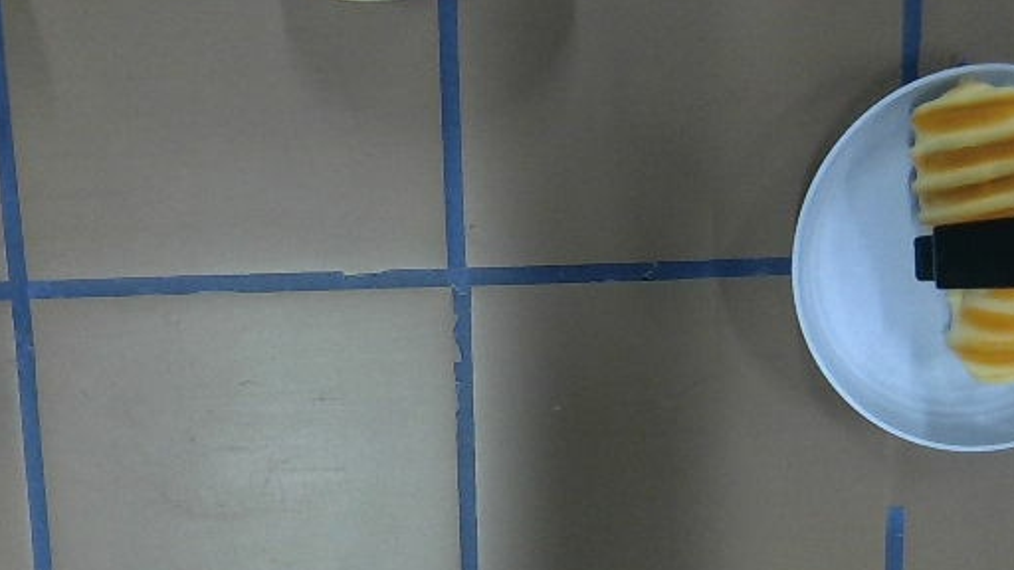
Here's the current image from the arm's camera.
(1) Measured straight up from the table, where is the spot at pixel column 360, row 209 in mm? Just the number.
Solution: 0
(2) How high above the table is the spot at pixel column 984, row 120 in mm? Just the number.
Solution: 44
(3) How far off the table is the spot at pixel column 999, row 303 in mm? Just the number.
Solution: 34
